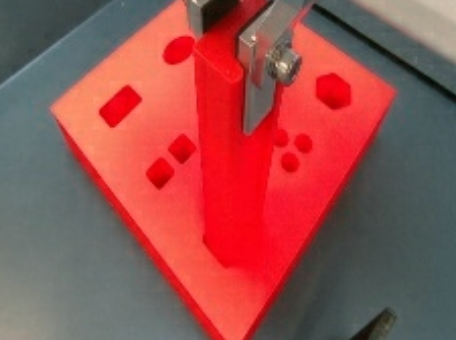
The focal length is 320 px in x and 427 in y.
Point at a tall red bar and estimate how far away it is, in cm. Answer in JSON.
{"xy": [234, 164], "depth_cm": 15.5}
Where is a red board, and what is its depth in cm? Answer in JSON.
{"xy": [132, 122], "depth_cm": 27.8}
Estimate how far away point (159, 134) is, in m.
0.27
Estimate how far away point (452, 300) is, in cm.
25.5
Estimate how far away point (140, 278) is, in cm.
26.9
